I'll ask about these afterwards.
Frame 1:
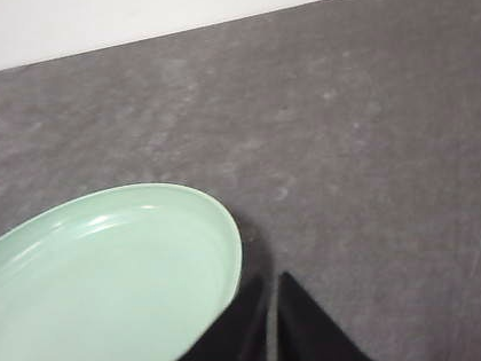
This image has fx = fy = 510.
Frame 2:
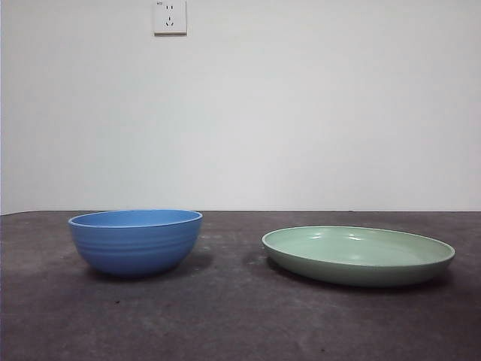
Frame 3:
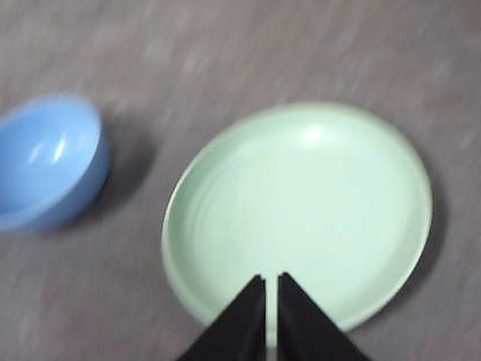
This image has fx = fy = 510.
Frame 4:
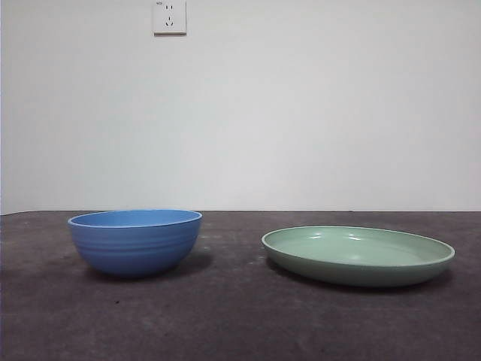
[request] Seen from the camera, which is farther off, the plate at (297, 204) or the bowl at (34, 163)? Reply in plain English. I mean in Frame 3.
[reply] Of the plate at (297, 204) and the bowl at (34, 163), the more distant from the viewpoint is the bowl.
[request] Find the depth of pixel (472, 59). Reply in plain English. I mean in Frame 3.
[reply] Pixel (472, 59) is at a depth of 43.5 cm.
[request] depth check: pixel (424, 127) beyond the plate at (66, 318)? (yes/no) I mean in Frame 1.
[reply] Yes.
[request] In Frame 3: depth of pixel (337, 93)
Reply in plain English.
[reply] Pixel (337, 93) sits 46.2 cm from the camera.
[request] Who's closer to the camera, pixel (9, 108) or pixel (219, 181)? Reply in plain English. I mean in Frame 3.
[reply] For pixel (9, 108) versus pixel (219, 181), closer to the camera is pixel (219, 181).
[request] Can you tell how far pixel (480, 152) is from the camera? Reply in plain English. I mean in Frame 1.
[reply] The image puts pixel (480, 152) at a depth of 32.9 cm.
